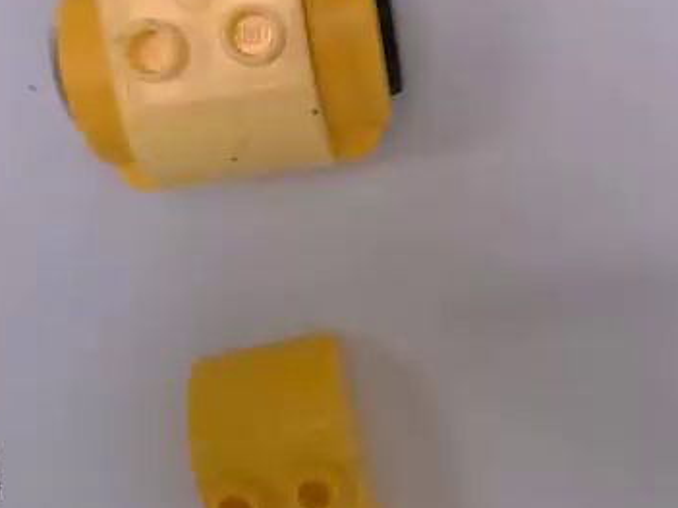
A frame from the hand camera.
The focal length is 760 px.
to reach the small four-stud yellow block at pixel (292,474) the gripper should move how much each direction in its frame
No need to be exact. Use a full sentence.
To touch the small four-stud yellow block at pixel (292,474), the robot must shift its gripper 1 centimeter left, 5 centimeters down and 4 centimeters forward.

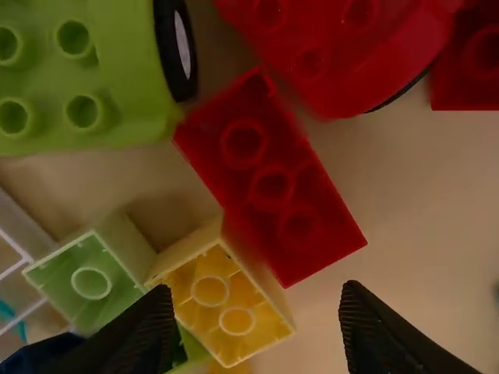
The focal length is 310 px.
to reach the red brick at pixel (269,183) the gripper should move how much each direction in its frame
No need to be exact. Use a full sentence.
To touch the red brick at pixel (269,183), the robot must shift its gripper 0 centimeters right, 3 centimeters up and 2 centimeters forward.

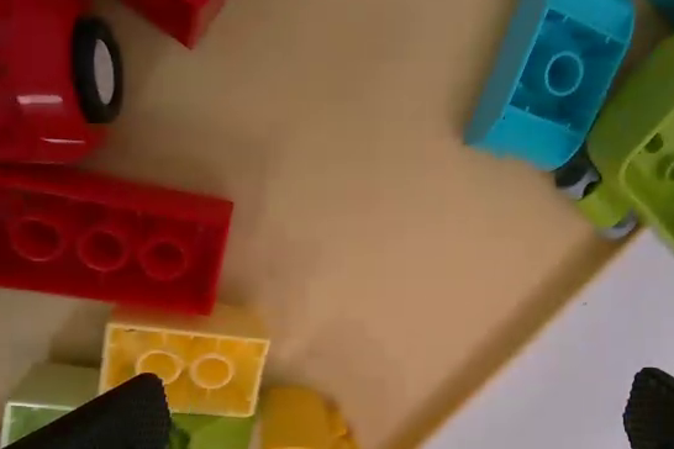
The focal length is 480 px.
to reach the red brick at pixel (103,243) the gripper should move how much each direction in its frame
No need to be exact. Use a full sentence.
To touch the red brick at pixel (103,243), the robot must shift its gripper 9 centimeters left, 1 centimeter up and 5 centimeters forward.

